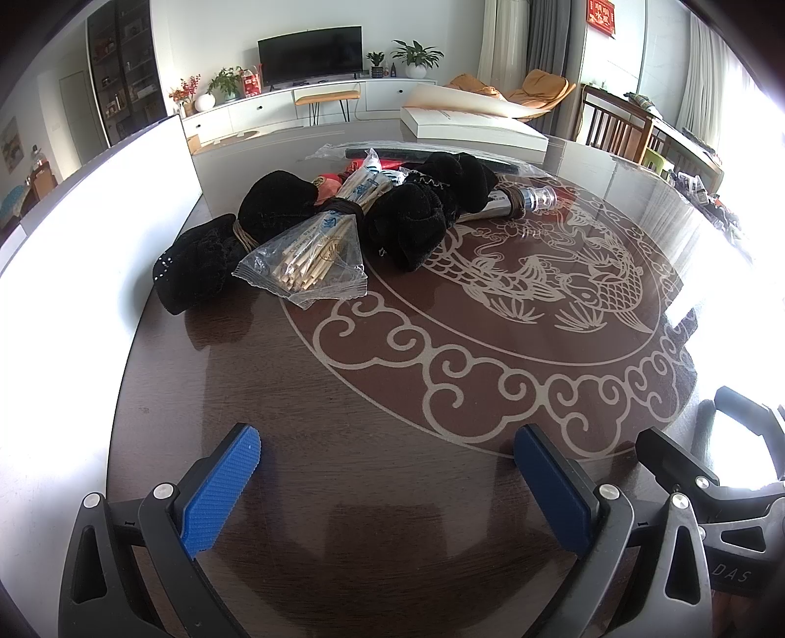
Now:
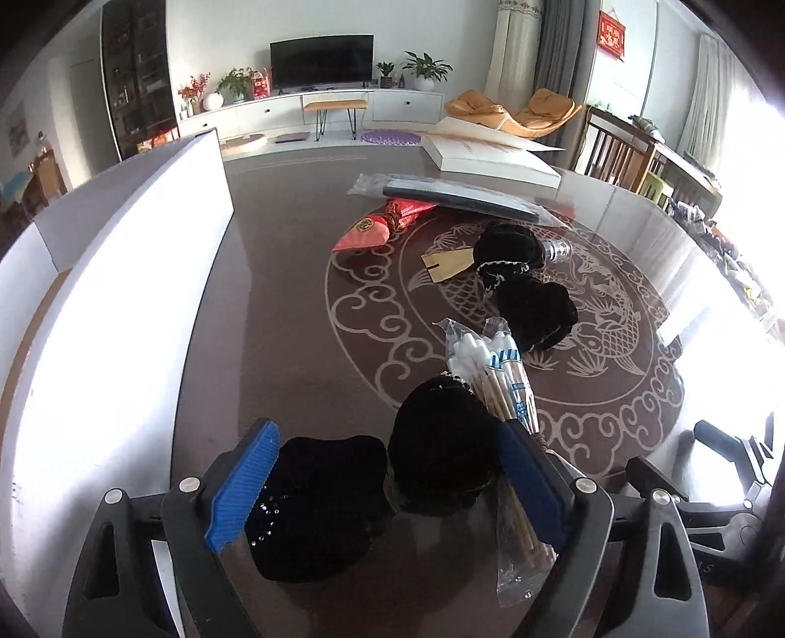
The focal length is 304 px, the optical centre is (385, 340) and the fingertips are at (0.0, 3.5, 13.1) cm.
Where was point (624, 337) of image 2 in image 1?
[625, 291]
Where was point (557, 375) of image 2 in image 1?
[542, 330]
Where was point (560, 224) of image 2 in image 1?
[542, 175]
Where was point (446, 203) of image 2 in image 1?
[413, 159]
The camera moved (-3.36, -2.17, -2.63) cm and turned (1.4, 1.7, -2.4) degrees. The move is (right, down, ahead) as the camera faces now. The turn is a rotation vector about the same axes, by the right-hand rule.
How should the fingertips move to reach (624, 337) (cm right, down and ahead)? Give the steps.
Same point in image 1: (625, 291)
Lens distortion: too large to triangulate
Estimated depth: about 20.2 cm
Right of the camera: about 20.7 cm
Down from the camera: about -0.3 cm
Offset = (right, down, depth) - fingertips = (20.7, -0.3, 20.2) - (0.0, 3.5, 13.1) = (20.7, -3.8, 7.1) cm
Is that point where the fingertips would close? no
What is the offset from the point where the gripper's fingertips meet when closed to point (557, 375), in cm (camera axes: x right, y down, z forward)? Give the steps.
Same point in image 1: (542, 330)
Lens distortion: too large to triangulate
Estimated depth: about 17.7 cm
Right of the camera: about 11.4 cm
Down from the camera: about 2.3 cm
Offset = (right, down, depth) - fingertips = (11.4, 2.3, 17.7) - (0.0, 3.5, 13.1) = (11.4, -1.2, 4.6) cm
Is that point where the fingertips would close? no
